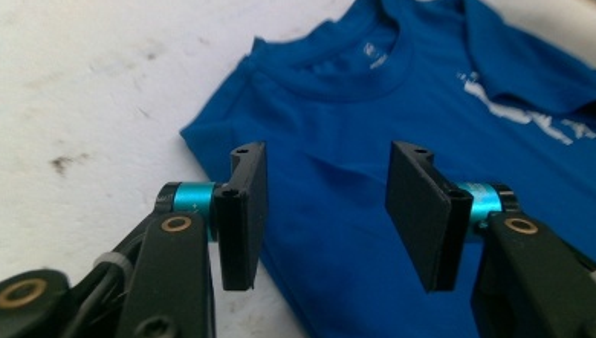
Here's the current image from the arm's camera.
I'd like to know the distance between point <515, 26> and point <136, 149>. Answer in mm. I'd say 331 mm.
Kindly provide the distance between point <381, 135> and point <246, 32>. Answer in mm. Looks like 108 mm.
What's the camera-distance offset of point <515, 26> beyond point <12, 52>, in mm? Close to 132 mm.
